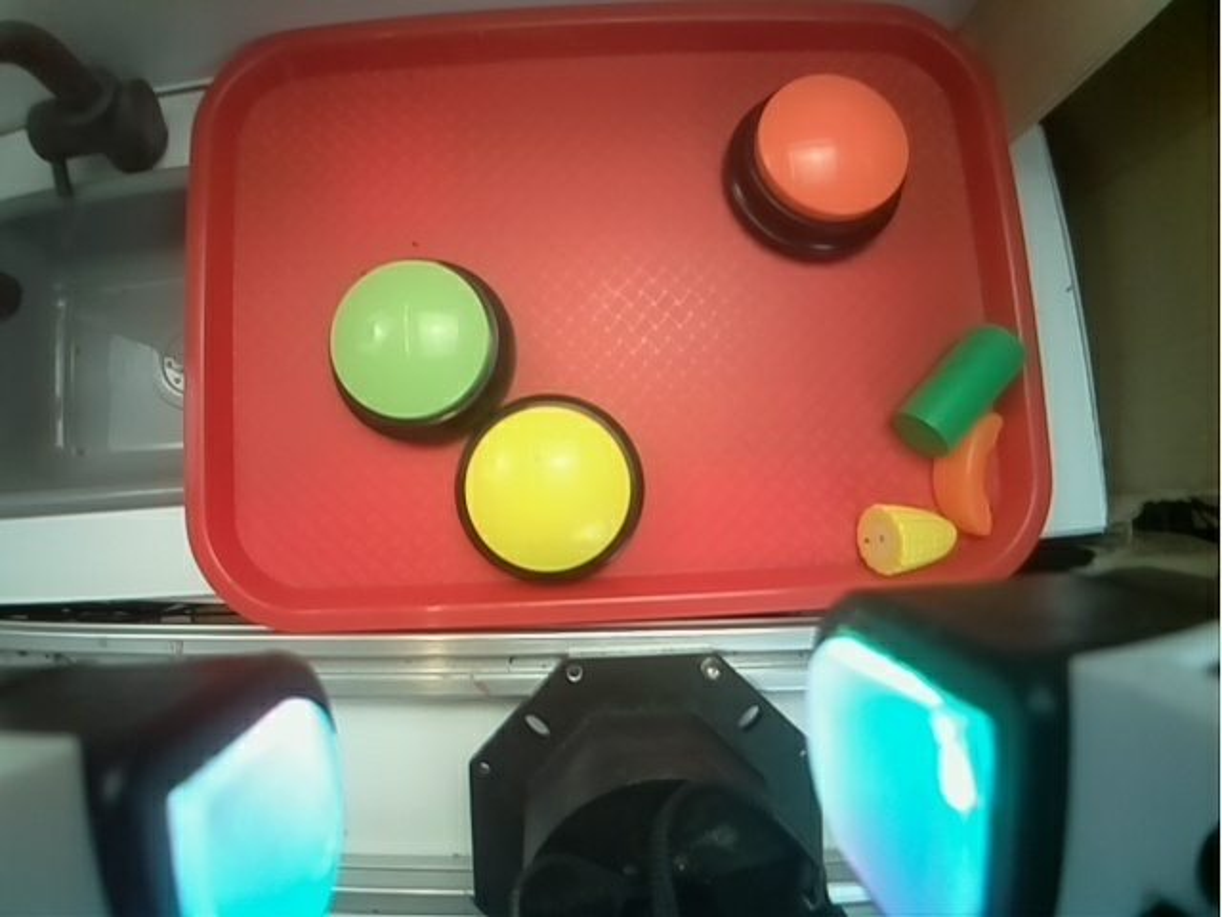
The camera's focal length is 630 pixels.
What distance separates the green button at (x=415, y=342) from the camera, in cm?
Its depth is about 27.7 centimeters.
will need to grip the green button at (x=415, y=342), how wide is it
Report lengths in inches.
About 2.9 inches across.
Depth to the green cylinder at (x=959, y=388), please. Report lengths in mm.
I'd estimate 278 millimeters.
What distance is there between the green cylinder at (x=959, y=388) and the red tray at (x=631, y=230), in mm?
Close to 171 millimeters.
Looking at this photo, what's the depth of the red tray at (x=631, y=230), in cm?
The depth is 31.0 centimeters.
